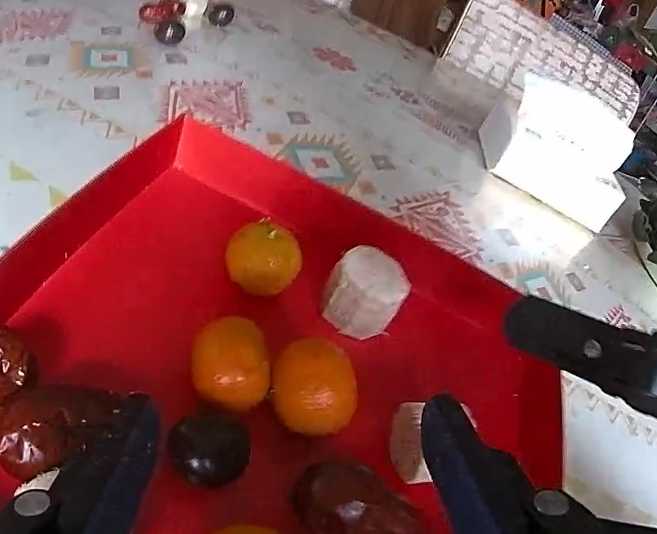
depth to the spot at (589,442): 26 centimetres
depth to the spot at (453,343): 26 centimetres
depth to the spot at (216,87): 37 centimetres
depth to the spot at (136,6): 43 centimetres
